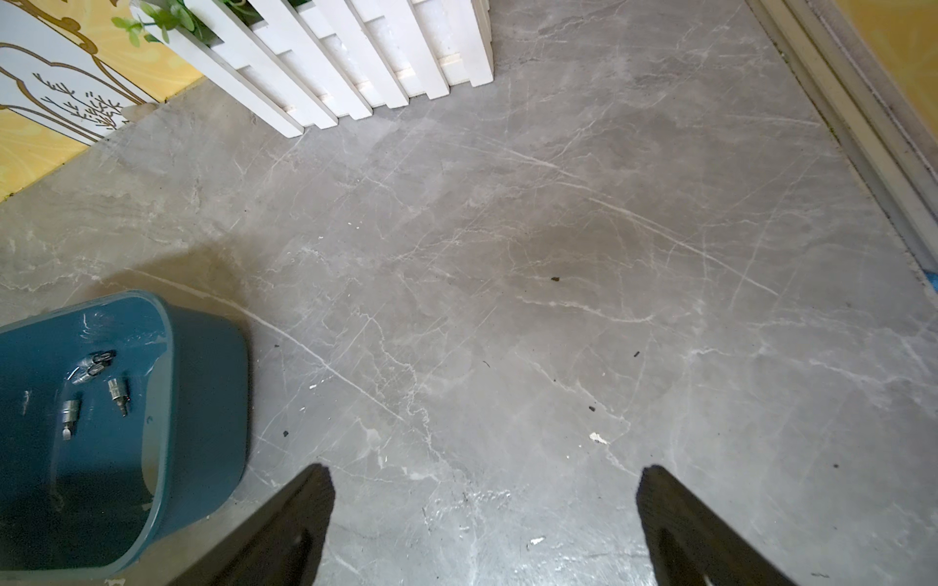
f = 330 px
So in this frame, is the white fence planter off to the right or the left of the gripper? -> left
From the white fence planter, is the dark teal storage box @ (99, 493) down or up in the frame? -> down
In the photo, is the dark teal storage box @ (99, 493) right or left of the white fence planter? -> left
